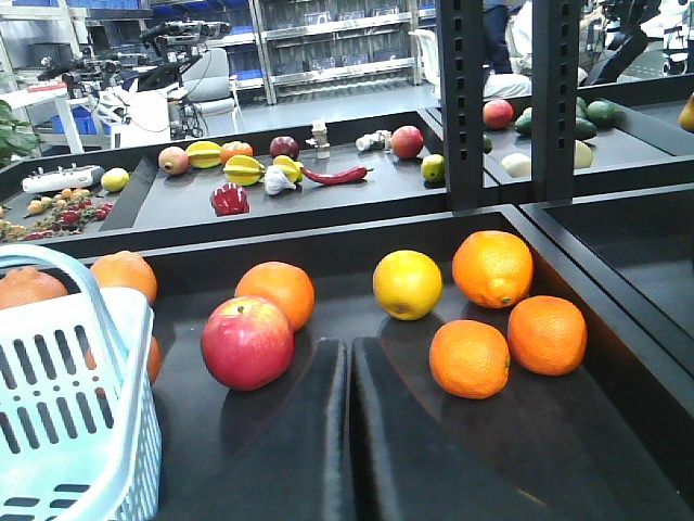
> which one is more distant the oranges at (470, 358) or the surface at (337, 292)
surface at (337, 292)
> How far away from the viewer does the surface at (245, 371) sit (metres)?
0.530
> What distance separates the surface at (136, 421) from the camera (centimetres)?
33.1
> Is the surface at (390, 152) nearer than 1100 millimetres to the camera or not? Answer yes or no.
No.
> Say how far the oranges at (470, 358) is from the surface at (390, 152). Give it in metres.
0.982
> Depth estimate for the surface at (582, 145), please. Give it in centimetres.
101.1
